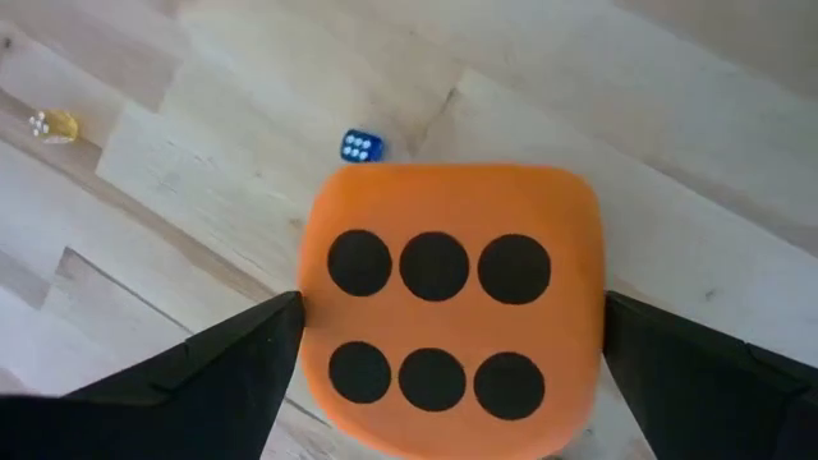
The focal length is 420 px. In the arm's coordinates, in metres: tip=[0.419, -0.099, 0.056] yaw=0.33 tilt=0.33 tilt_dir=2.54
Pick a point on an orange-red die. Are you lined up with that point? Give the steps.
Orange-red die: at (446, 210)
Going straight down, the gripper lands at: (450, 306)
Gap right in the picture ≈ -0.001 m
Gap up in the picture ≈ 0.026 m
Picture right, in the arm's axes = (cos(yaw), sin(yaw)) = (cos(0.33), sin(0.33)) = (0.946, 0.324)
Picture up, in the arm's axes = (-sin(yaw), cos(yaw)) = (-0.324, 0.946)
Move = gap right × picture right + gap up × picture up = -0.001 × (0.946, 0.324) + 0.026 × (-0.324, 0.946) = (-0.009, 0.024) m
Goal = tip + move = (0.419, -0.099) + (-0.009, 0.024) = (0.410, -0.075) m
Length of the move = √((-0.009)² + 0.024²) = 0.026 m
Lined up (within 0.02 m)? 0.026 ≥ 0.02, so no
